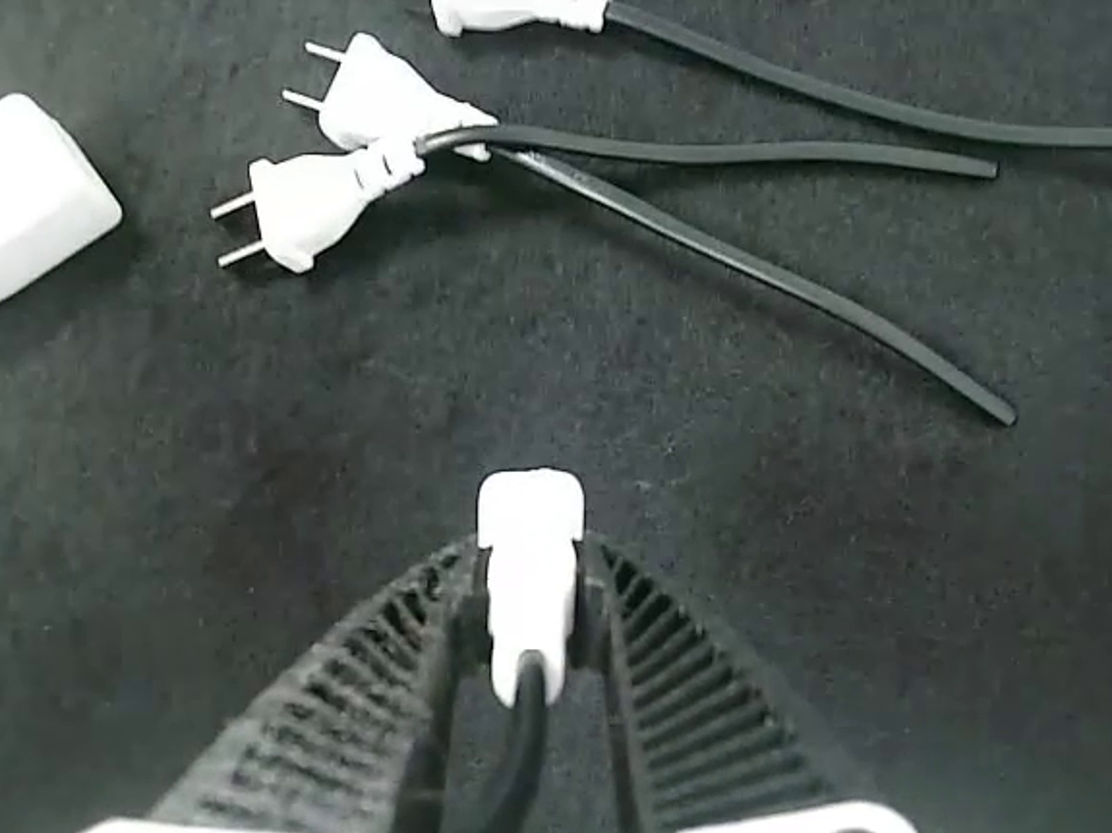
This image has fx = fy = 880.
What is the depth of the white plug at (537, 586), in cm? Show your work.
True size: about 1.3 cm
Opposite edges: (486, 589), (577, 585)
Size in the image = sqrt((577 - 486)^2 + (589 - 585)^2) = 91 px
Distance = focal length * true size / size in the image = 880 * 1.3 / 91 = 12.6 cm
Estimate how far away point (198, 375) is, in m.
0.204
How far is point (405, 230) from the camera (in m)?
0.205
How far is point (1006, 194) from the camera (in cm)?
19.4
